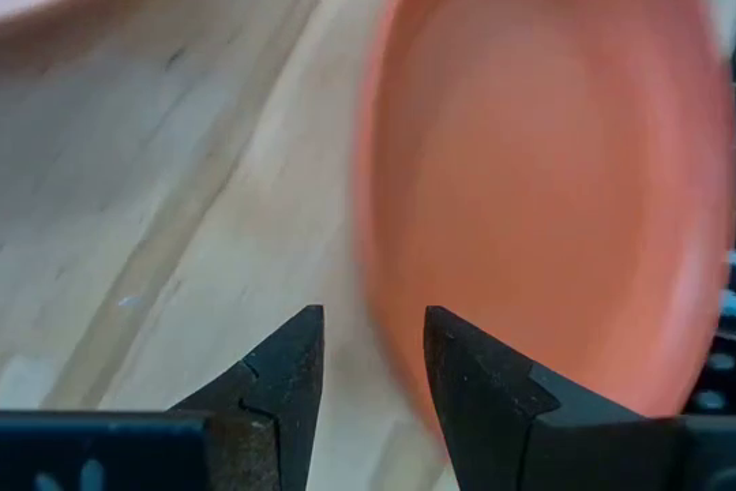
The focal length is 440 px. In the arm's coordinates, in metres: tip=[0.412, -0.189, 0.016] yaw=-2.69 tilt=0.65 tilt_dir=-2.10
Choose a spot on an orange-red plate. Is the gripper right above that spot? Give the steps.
Orange-red plate: at (547, 158)
Where the gripper would land: (331, 314)
Error right in the picture ~ 0.087 m
Error up in the picture ~ 0.052 m
Picture right, in the arm's axes = (cos(yaw), sin(yaw)) = (cos(-2.69), sin(-2.69)) = (-0.900, -0.436)
Picture up, in the arm's axes = (-sin(yaw), cos(yaw)) = (0.436, -0.900)
Move = error right * picture right + error up * picture up = 0.087 * (-0.900, -0.436) + 0.052 * (0.436, -0.900) = (-0.056, -0.085) m
New position = tip + move = (0.412, -0.189) + (-0.056, -0.085) = (0.356, -0.274) m
Length of the move = sqrt((-0.056)**2 + (-0.085)**2) = 0.102 m
Lined up (within 0.02 m)? 0.102 >= 0.02, so no
